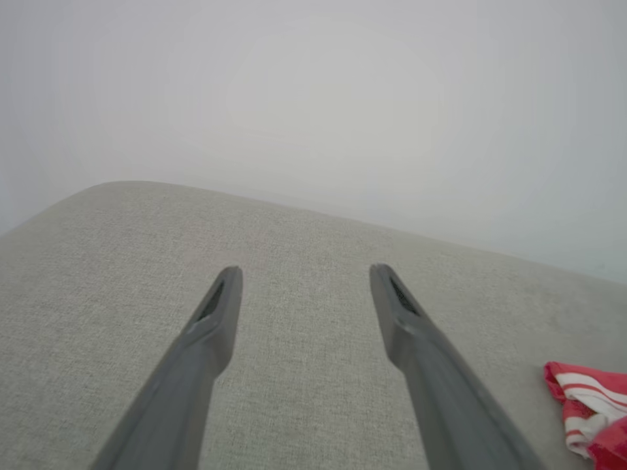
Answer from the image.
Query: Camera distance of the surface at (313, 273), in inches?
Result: 12.1 inches
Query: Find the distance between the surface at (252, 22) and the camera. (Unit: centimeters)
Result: 44.4 centimeters
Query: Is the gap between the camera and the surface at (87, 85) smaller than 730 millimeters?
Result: yes
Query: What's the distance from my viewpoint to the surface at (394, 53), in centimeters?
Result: 46.2 centimeters
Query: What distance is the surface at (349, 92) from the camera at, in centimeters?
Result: 49.3 centimeters
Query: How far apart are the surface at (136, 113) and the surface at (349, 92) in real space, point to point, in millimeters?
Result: 351 millimeters
